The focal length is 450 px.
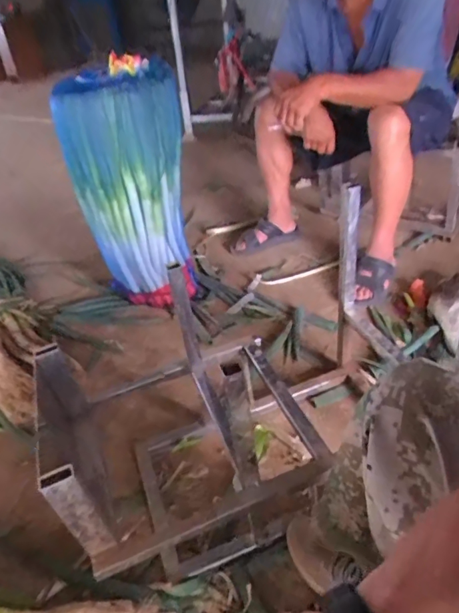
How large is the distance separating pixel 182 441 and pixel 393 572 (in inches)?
30.38

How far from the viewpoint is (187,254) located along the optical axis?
4.752 feet

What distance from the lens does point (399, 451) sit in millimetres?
409

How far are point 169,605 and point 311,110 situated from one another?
1.23m

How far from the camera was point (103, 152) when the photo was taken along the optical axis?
1.14 meters

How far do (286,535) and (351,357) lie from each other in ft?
1.53

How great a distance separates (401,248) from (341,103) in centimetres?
67.7

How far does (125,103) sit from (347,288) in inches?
26.41

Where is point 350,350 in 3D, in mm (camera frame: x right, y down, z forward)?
(292, 107, 1091)

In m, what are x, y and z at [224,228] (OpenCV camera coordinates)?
(-0.021, -0.322, 1.878)

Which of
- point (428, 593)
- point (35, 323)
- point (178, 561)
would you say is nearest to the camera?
point (428, 593)

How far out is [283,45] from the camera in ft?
4.87

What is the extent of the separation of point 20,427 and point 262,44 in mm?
2358

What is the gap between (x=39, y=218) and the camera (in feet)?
6.47

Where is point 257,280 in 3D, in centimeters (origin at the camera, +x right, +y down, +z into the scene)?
(9.5, -8.6, 151.9)

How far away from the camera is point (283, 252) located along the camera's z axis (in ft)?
5.58

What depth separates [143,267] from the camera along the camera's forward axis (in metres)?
1.36

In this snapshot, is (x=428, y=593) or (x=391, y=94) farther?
(x=391, y=94)

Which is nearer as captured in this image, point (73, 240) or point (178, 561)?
point (178, 561)

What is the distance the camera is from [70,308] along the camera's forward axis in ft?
4.88

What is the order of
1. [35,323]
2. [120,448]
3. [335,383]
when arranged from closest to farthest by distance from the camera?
[120,448] → [335,383] → [35,323]

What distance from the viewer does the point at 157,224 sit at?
1318 mm

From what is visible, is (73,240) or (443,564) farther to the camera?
(73,240)
